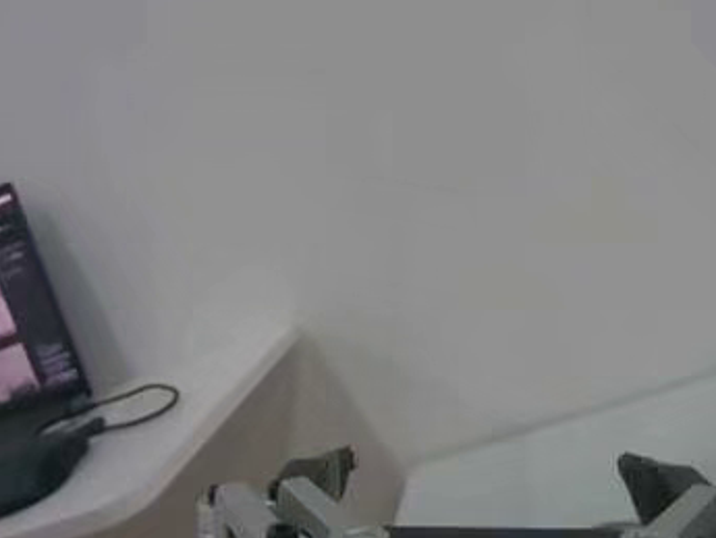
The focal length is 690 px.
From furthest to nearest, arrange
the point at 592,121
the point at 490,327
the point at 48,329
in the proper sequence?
1. the point at 48,329
2. the point at 490,327
3. the point at 592,121

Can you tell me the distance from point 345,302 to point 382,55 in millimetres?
260

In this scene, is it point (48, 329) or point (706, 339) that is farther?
point (48, 329)

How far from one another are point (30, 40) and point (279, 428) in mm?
491

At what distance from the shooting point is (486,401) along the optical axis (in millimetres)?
745

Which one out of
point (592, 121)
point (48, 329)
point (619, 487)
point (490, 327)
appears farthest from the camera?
point (48, 329)

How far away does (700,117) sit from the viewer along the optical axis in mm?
624

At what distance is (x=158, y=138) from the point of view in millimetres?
766

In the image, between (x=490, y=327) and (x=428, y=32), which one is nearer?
(x=428, y=32)

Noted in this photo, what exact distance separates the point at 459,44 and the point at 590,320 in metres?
0.311

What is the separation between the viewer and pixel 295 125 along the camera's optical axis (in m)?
0.726

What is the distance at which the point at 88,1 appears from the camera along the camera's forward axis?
747 millimetres

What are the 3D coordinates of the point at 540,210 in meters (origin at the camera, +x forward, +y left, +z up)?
(0.683, -0.188, 0.059)

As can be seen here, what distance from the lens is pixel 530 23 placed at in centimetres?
64.4

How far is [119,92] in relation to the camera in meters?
0.764

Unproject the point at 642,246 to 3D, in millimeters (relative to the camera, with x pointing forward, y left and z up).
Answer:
(665, -291, 24)

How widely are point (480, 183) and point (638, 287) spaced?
19.6 cm

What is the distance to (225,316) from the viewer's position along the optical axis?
79.7cm

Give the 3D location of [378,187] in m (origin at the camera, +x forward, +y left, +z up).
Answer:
(0.720, -0.024, 0.083)

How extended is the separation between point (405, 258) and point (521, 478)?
0.256 m

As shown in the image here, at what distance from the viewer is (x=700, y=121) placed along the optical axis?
2.051ft

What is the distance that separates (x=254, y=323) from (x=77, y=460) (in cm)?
25.6
